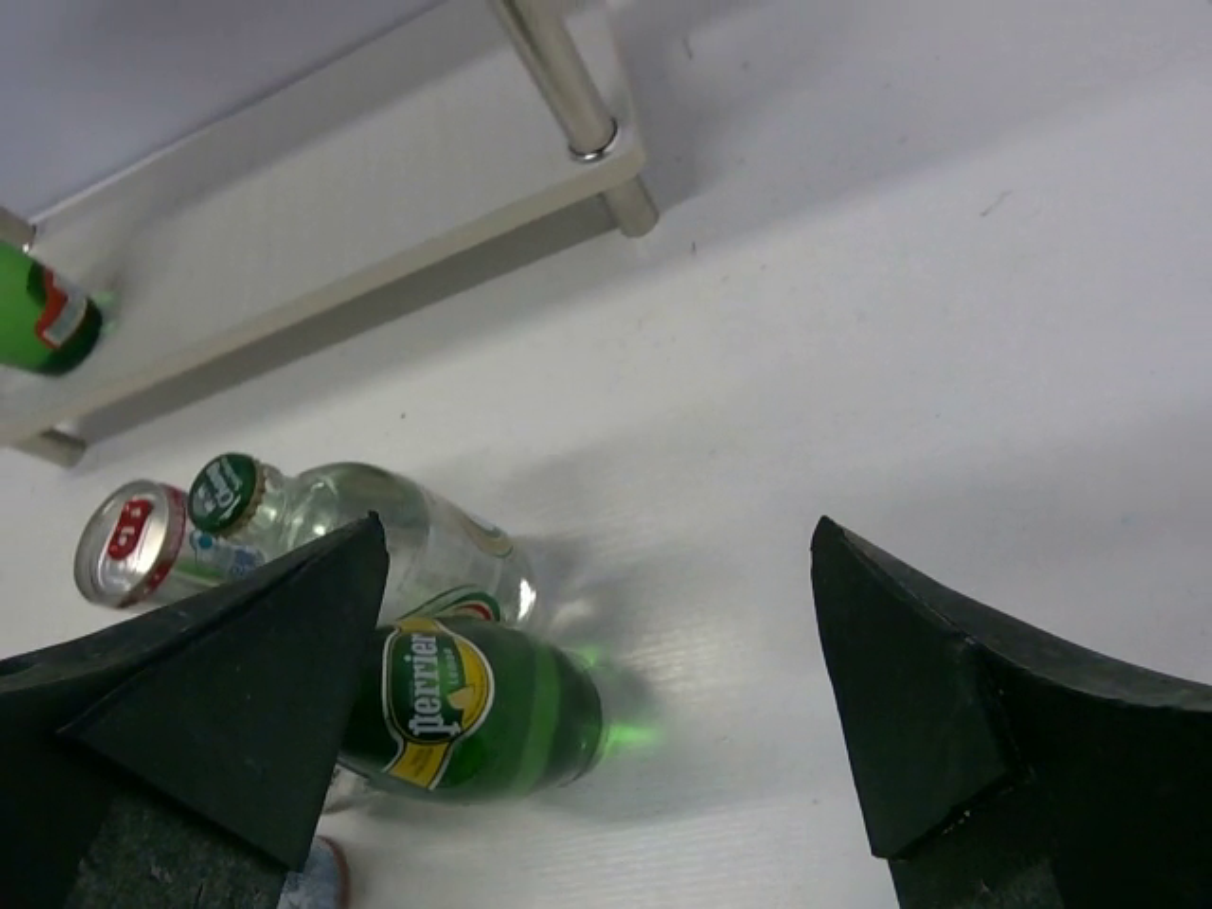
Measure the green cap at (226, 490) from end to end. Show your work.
True size ≈ 2.6 cm
Opposite edges: (207, 530), (245, 454)
Size in the image = sqrt((245 - 207)^2 + (530 - 454)^2) = 85 px
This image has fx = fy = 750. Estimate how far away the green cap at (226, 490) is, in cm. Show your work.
Depth = focal length * true size / size in the image = 750 * 2.6 / 85 = 22.9 cm
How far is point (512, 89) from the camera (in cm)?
41.8
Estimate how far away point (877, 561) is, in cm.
11.9
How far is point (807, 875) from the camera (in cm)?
27.9
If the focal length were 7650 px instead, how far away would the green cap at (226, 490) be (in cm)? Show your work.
Depth = focal length * true size / size in the image = 7650 * 2.6 / 85 = 234.0 cm
